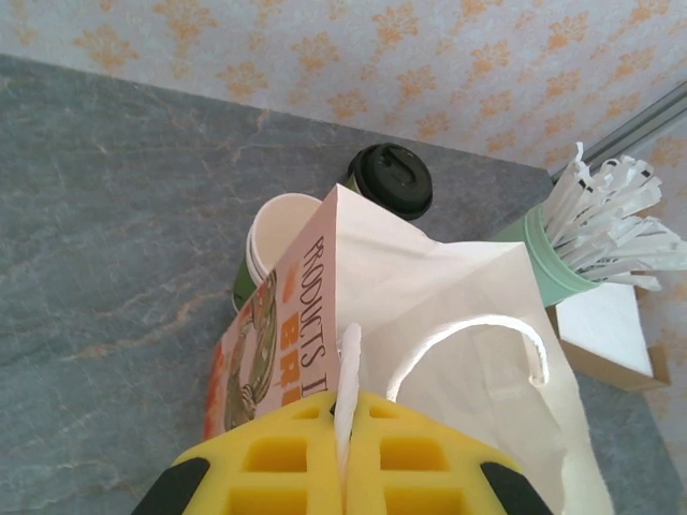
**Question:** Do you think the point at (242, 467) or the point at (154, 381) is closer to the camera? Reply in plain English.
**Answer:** Checking the point at (242, 467) against the point at (154, 381), the one with less depth is the point at (242, 467).

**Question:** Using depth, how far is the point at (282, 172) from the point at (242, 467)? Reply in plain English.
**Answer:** Straight-line distance, the point at (282, 172) to the point at (242, 467): 475 millimeters.

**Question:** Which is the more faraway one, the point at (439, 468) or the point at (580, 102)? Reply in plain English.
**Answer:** For the point at (439, 468) versus the point at (580, 102), the deeper object is the point at (580, 102).

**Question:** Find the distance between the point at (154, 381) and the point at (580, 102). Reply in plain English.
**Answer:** Measured point to point, the point at (154, 381) and the point at (580, 102) are 692 millimeters apart.

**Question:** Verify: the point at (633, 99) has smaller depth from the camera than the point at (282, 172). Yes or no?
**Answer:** No.

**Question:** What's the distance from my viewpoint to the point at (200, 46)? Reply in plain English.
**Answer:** From the lens, the point at (200, 46) is about 456 millimeters away.

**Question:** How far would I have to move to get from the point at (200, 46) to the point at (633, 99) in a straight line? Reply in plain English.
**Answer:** The distance separating the point at (200, 46) and the point at (633, 99) is roughly 644 millimeters.

